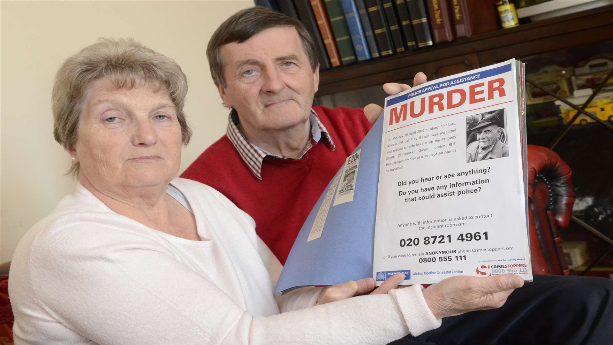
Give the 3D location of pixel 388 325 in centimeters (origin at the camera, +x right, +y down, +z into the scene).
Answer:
(13, 24, 82)

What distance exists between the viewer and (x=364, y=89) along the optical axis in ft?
6.53

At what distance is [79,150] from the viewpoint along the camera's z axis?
3.44 feet

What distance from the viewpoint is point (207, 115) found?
212cm

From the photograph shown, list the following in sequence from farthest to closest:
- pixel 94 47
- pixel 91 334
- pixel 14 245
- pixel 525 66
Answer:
1. pixel 525 66
2. pixel 14 245
3. pixel 94 47
4. pixel 91 334

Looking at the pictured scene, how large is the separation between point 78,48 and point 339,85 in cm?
93

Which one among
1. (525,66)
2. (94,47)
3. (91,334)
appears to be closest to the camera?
(91,334)

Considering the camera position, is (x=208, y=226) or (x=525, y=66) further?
(x=525, y=66)

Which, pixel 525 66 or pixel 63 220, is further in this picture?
pixel 525 66

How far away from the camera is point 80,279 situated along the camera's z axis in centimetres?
83

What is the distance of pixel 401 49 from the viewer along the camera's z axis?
188 cm

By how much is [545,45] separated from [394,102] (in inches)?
37.5

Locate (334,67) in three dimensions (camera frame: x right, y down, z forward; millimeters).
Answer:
(109, -404, 2025)

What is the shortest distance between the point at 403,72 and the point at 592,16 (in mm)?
613

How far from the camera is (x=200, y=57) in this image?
2.11 metres

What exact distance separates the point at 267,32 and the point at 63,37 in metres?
0.68

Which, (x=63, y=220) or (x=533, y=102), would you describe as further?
(x=533, y=102)

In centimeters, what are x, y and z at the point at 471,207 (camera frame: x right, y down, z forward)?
(26, 5, 82)

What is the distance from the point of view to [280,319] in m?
0.86

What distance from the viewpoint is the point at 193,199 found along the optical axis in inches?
48.8

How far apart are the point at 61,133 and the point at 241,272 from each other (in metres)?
0.48

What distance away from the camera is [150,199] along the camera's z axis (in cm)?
109

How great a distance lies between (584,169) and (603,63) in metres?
0.36
